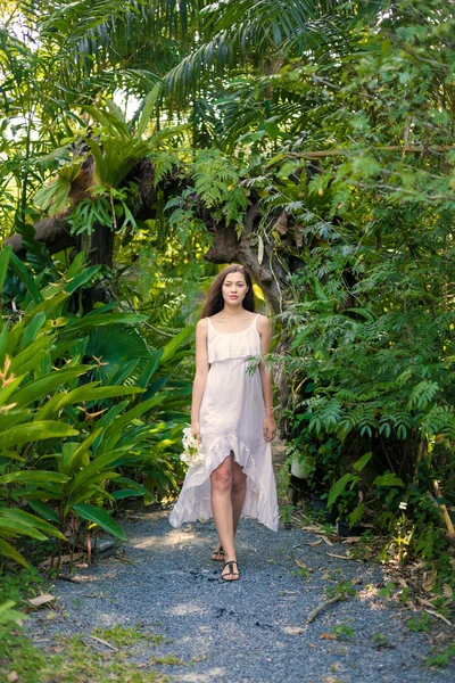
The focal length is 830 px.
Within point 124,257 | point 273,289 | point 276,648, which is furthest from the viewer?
point 124,257

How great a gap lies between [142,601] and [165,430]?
5.87ft

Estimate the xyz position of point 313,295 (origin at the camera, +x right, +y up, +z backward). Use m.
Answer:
(0.54, 0.29, -5.21)

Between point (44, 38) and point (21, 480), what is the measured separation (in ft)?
14.4

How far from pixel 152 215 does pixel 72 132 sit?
0.87m

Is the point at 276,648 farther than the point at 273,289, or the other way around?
the point at 273,289

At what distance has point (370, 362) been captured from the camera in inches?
153

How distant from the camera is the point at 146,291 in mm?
6109

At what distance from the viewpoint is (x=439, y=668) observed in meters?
3.21

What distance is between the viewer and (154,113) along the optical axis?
31.8 ft

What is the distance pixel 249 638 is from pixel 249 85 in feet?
13.0

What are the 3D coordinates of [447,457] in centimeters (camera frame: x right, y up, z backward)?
(127, -67, -479)

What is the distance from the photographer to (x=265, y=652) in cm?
340

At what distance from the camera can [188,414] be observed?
5.88 meters

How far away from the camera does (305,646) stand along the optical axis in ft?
11.4

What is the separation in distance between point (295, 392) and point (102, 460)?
4.72 ft

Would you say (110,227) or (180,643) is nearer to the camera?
(180,643)

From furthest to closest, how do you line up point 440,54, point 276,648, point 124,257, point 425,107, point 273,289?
point 124,257
point 273,289
point 425,107
point 276,648
point 440,54

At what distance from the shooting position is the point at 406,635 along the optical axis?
11.7 ft

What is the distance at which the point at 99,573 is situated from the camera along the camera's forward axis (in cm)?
440

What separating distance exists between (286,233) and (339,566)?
2.13 metres

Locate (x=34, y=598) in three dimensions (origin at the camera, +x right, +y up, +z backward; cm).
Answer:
(-89, -118, -382)

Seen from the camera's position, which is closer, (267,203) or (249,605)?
(249,605)
